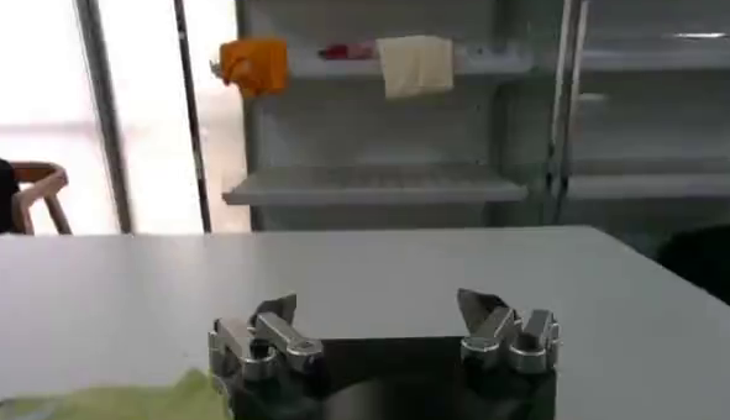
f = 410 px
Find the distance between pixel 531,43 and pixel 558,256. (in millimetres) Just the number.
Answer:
827
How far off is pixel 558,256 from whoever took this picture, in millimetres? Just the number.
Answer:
557
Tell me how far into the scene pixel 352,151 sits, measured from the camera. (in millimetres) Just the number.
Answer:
1542
